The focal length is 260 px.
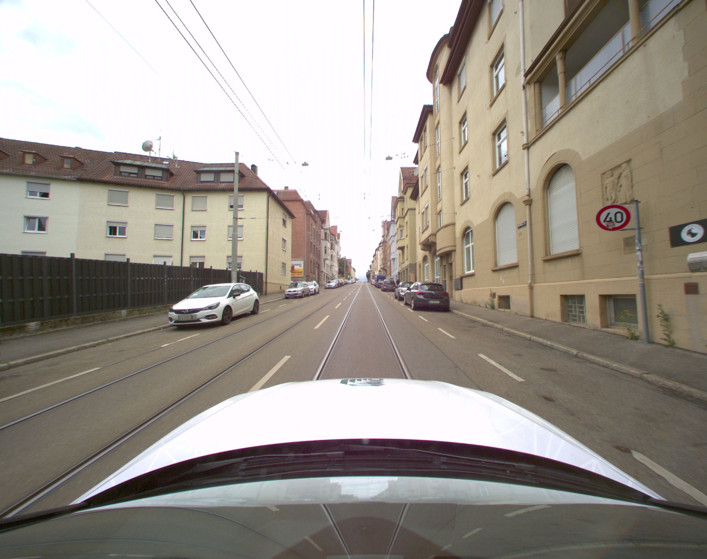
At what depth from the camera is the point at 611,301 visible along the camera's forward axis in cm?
656

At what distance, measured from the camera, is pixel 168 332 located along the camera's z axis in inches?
333

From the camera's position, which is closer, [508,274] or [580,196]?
[580,196]

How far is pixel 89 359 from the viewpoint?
18.1 ft

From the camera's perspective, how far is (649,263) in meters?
5.55

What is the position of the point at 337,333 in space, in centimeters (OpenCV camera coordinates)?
(-60, 159, 759)

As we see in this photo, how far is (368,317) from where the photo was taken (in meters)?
10.8

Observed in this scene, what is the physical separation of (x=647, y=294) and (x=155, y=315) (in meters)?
15.8

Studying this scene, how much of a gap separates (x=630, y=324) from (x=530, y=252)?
394cm

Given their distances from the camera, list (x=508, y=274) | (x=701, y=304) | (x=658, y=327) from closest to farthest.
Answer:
1. (x=701, y=304)
2. (x=658, y=327)
3. (x=508, y=274)

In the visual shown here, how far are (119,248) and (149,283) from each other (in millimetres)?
17011

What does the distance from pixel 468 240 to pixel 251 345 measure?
1420 centimetres

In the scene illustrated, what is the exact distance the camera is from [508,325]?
8.33 metres

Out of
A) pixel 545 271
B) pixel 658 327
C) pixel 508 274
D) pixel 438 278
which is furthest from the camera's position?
pixel 438 278

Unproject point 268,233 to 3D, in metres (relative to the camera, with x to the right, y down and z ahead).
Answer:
(-8.57, -4.14, 25.17)

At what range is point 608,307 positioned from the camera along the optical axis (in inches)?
260

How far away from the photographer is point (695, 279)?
186 inches

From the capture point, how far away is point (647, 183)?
556cm

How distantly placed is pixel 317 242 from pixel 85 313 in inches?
1703

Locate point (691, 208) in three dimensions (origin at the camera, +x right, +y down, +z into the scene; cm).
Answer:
(610, -124, 484)

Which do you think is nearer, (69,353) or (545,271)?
(69,353)

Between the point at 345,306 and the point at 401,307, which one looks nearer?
the point at 401,307

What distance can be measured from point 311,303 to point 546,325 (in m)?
12.5
